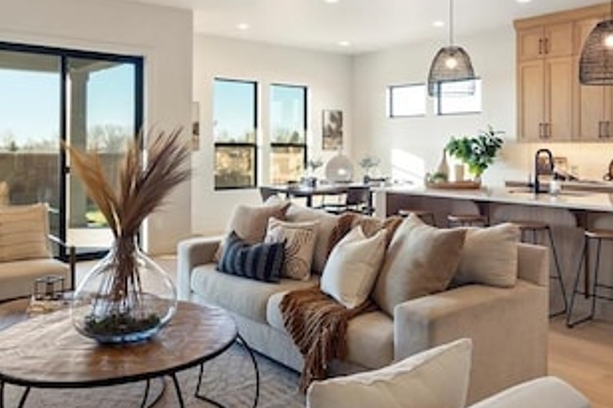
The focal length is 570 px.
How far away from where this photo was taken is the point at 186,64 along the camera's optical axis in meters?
6.83

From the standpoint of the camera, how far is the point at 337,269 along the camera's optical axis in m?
3.20

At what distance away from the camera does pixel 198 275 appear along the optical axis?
3993 millimetres

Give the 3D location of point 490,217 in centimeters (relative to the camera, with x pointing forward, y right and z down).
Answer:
(498, 160, 10)

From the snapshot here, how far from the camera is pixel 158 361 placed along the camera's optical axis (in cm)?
225

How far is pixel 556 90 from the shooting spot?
6960 mm

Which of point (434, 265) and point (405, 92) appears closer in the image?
point (434, 265)

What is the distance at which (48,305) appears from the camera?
301cm

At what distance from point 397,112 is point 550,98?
290cm

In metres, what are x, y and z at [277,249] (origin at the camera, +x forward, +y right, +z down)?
(3.63, -0.18, 0.27)

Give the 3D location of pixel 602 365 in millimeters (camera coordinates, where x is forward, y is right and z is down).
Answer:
(3552, 1783, 953)

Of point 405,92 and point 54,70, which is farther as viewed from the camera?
point 405,92

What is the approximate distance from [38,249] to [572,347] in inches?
154

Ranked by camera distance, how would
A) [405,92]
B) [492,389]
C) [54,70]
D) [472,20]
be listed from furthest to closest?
[405,92]
[472,20]
[54,70]
[492,389]

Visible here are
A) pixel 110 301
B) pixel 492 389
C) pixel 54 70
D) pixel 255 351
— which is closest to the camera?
pixel 110 301

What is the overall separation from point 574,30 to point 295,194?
3.89 metres

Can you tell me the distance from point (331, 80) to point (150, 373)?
8.18 metres

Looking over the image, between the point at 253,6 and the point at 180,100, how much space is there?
4.68 ft

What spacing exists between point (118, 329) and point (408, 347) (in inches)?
49.3

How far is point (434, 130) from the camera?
8.87 m

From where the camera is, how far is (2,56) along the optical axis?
581cm

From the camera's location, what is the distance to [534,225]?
14.5 feet

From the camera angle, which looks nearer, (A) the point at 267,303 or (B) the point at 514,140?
(A) the point at 267,303
